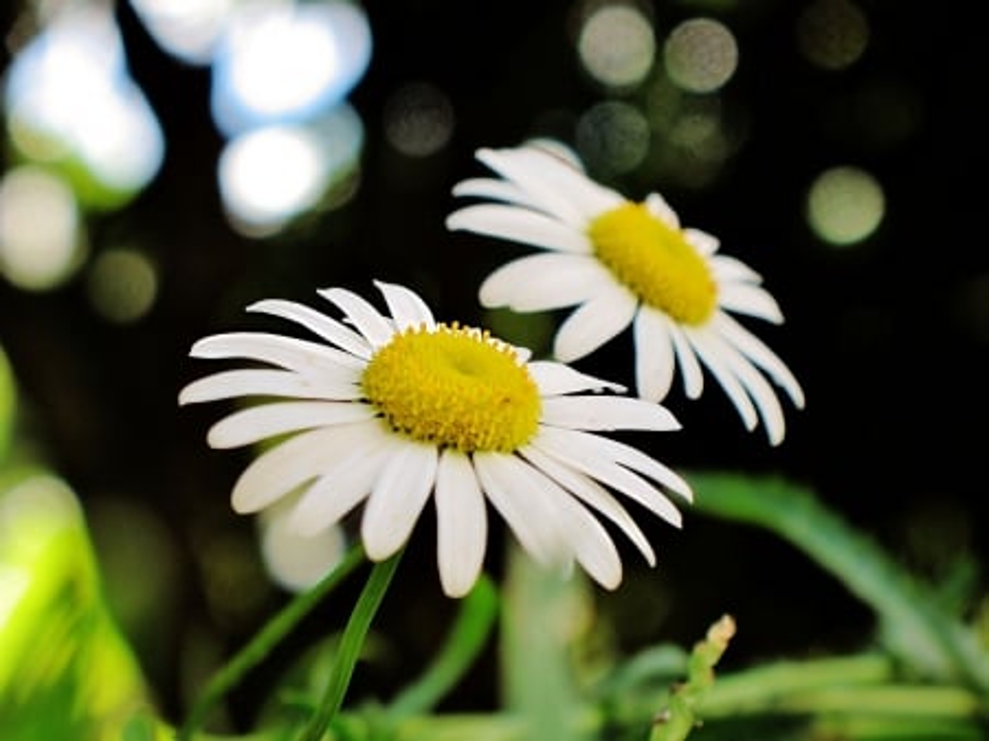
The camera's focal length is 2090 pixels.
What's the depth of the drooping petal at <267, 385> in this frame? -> Around 19.7cm.
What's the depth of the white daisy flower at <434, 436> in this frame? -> Around 20.4cm.
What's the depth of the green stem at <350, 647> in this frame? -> Around 17.8cm.
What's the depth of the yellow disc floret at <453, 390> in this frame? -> Around 20.7cm.
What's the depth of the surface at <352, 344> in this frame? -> Around 21.3cm.
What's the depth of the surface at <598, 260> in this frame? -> Around 26.4cm.
